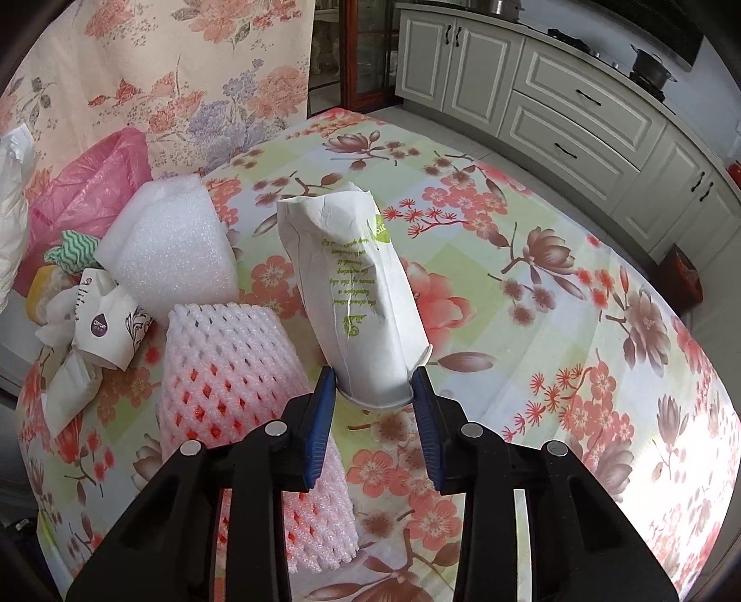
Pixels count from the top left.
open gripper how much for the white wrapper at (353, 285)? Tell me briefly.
The white wrapper at (353, 285) is approximately 4.3 cm in width.
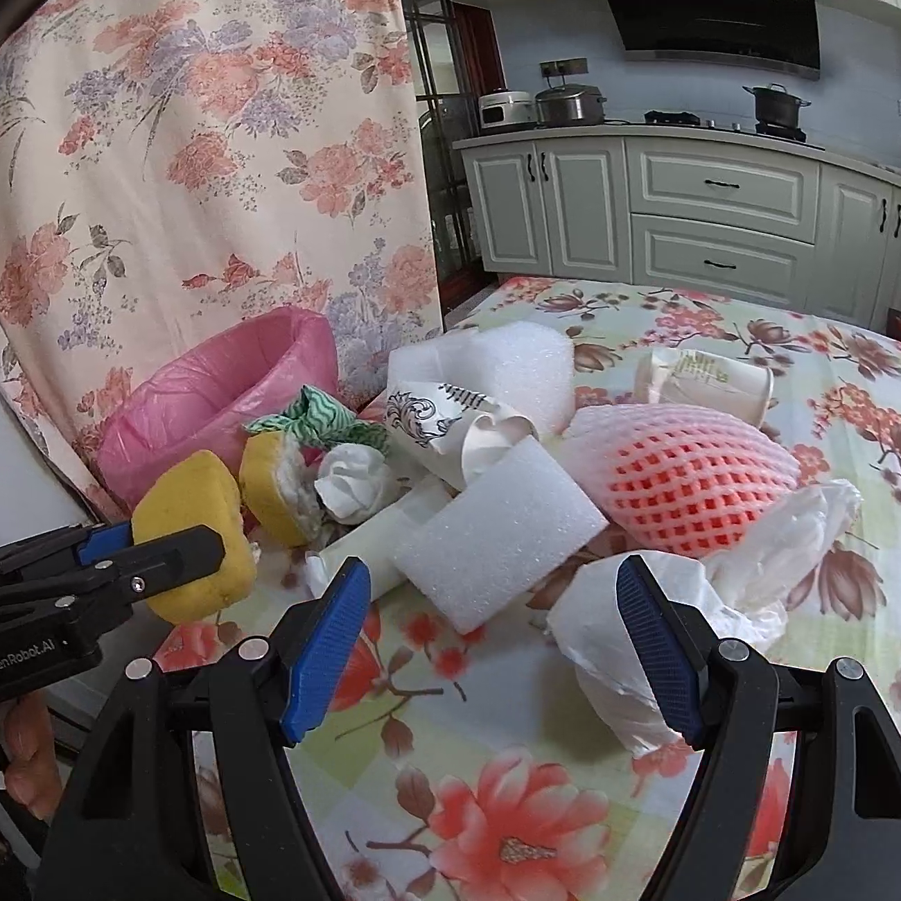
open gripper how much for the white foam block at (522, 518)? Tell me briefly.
The white foam block at (522, 518) is approximately 5.1 cm in width.
